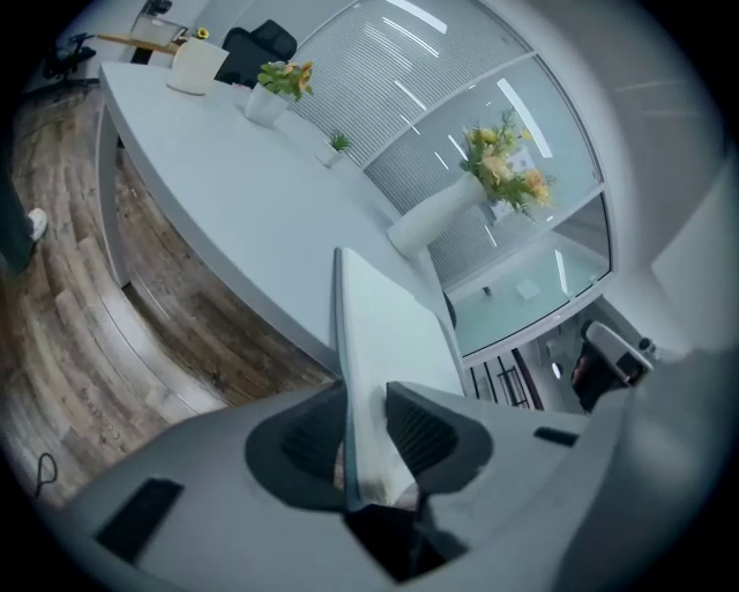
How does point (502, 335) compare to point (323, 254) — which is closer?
point (323, 254)

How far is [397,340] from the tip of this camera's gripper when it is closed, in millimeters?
60

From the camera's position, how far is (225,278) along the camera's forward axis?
9.5 cm

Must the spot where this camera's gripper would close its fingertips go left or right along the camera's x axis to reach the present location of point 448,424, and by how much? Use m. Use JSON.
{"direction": "right", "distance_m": 0.024}

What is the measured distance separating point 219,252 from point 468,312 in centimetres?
251.0

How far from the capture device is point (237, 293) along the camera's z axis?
100mm

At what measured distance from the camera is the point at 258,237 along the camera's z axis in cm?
11.3

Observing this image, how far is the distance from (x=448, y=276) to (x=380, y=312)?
127.1 cm

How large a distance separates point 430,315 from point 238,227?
0.923ft

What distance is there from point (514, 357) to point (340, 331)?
218.3 cm

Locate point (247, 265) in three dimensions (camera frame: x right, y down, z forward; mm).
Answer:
(-76, -19, 97)

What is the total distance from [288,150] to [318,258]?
261 millimetres

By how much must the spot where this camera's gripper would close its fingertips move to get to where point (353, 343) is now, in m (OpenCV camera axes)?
(-0.019, -0.016, 0.020)

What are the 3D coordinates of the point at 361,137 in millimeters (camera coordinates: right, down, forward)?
(-36, -1002, 871)

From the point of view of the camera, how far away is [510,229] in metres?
0.987

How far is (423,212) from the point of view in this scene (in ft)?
1.146

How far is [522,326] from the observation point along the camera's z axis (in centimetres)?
142.9

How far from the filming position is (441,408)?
0.216 feet

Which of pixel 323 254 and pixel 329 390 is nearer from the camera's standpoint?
pixel 329 390

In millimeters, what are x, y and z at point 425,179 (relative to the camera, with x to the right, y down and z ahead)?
(370, -745, 965)

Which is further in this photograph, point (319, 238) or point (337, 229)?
point (337, 229)

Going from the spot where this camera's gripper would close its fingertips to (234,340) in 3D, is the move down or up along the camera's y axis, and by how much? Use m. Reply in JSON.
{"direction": "down", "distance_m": 0.136}

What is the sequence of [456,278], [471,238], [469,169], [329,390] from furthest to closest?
[456,278]
[471,238]
[469,169]
[329,390]

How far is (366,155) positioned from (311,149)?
795mm

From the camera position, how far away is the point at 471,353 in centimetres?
172.3

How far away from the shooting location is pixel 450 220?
0.346 m

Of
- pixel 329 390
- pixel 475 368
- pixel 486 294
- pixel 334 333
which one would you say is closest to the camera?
pixel 329 390
